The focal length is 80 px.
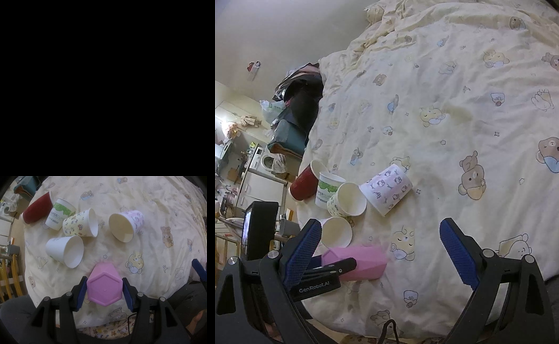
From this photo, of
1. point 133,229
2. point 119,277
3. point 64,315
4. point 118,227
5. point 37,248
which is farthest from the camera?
point 37,248

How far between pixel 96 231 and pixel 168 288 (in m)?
0.264

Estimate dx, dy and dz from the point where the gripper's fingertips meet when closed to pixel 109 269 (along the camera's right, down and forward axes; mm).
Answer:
(8, -19, -13)

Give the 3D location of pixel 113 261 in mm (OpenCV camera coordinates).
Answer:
(21, 5, 186)

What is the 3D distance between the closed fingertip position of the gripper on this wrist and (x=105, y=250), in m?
0.080

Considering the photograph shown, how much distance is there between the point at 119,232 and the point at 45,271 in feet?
0.727

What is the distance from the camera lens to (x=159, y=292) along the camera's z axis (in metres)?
0.172

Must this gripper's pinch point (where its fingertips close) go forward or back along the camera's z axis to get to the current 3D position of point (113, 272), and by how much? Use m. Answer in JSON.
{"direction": "back", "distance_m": 0.020}

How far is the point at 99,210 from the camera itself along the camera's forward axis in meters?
0.199

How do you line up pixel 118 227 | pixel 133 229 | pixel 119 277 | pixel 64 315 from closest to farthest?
pixel 64 315 → pixel 119 277 → pixel 133 229 → pixel 118 227

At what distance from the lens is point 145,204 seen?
0.628ft

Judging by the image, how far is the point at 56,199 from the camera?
146mm

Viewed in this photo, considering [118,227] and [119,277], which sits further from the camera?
[118,227]

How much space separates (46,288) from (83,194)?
1.038ft

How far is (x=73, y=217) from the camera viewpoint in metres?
0.147

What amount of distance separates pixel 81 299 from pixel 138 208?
0.876 ft

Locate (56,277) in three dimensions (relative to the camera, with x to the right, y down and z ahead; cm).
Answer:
(-12.5, 5.0, 17.9)

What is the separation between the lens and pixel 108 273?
98 mm

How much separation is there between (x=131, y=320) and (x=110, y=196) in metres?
0.466

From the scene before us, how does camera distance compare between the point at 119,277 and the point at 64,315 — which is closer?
the point at 64,315

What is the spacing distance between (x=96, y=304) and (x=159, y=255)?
0.690 ft

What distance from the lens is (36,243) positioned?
0.184 metres

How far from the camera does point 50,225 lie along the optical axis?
0.162 metres

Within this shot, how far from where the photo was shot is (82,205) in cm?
20.2

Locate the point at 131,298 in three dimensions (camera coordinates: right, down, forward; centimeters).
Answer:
(2.8, 4.1, 7.1)

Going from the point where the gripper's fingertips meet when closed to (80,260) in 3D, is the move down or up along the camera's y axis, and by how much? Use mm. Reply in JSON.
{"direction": "up", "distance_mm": 31}

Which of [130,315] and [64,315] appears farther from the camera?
[130,315]
